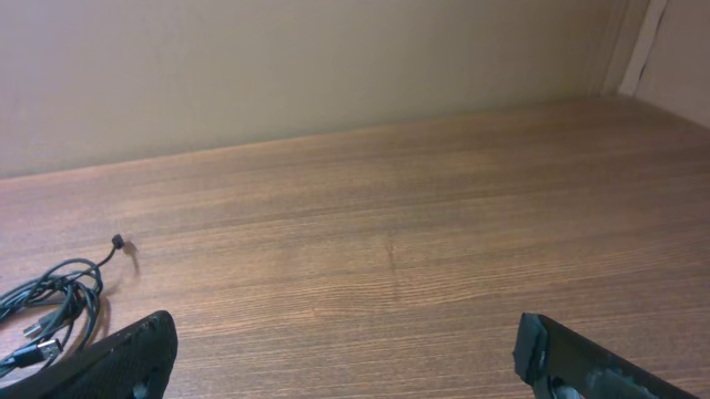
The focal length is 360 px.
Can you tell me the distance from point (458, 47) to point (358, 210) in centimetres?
33.9

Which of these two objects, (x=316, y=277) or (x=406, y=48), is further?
(x=406, y=48)

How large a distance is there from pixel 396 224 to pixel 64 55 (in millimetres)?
547

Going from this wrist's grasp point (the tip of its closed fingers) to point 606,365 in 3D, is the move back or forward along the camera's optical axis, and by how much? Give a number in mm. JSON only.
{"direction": "back", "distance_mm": 28}

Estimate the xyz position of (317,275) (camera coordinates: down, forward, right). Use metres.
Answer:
(0.074, 0.346, -0.032)

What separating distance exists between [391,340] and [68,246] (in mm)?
406

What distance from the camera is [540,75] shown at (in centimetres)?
61.3

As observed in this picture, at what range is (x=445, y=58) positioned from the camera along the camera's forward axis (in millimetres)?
583

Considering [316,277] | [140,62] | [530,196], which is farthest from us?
[140,62]

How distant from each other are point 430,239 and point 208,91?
432mm

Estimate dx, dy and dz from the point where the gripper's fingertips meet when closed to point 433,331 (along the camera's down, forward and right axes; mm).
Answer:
(70, 188, 65)

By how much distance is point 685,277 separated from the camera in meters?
0.297

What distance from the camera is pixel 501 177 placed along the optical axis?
0.448m

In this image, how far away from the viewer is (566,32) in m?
0.577

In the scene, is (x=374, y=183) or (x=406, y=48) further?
(x=406, y=48)

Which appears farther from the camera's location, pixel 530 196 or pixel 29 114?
pixel 29 114

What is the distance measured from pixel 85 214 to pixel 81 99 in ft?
0.671

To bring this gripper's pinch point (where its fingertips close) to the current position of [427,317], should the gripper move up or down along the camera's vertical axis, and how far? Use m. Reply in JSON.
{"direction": "down", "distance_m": 0.062}

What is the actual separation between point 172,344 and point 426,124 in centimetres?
56.1

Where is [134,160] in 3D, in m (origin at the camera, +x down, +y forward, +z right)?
(-0.068, 0.625, -0.379)

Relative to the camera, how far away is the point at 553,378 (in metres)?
0.082

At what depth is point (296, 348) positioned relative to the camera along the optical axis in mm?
284

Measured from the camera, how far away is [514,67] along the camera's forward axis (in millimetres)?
601

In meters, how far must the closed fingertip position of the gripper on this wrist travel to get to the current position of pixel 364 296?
0.231

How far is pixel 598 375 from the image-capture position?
0.221ft

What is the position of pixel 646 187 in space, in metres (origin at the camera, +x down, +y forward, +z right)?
(-0.012, 0.399, 0.331)

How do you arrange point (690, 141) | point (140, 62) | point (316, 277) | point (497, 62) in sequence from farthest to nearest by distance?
point (497, 62) → point (140, 62) → point (690, 141) → point (316, 277)
